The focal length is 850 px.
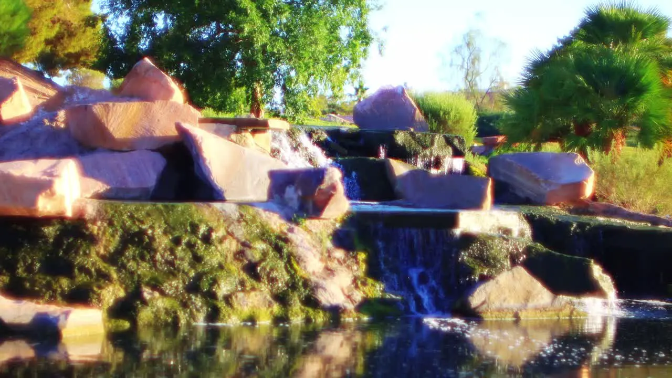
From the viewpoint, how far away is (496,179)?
43.1ft

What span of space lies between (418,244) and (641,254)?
137 inches

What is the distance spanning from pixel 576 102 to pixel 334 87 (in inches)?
293

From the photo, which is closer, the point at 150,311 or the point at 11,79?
the point at 150,311

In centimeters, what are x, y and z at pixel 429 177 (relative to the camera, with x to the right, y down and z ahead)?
(114, -14, 1034)

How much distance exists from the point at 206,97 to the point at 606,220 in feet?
36.0

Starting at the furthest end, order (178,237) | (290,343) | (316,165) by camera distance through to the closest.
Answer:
(316,165) > (178,237) > (290,343)

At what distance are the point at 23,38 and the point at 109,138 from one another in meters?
17.2

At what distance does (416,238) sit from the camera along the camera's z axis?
8.45 m

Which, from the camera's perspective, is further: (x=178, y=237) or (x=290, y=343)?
(x=178, y=237)

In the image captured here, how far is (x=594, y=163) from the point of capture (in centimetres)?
1479

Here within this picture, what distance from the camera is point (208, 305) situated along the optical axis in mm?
7027

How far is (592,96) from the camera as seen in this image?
14547 millimetres

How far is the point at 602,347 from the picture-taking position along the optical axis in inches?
246

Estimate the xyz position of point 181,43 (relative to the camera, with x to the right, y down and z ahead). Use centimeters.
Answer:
(-333, -314, 1827)

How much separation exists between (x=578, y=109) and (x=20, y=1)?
53.1 feet

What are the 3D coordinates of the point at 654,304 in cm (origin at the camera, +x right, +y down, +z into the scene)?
(357, 129, 952)

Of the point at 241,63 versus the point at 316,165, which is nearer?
the point at 316,165

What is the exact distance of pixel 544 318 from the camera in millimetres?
7734

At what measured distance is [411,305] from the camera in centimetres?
794

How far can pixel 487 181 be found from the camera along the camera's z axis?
9.97 m

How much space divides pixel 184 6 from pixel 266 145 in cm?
838

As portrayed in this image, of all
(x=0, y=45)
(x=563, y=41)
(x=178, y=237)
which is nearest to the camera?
(x=178, y=237)
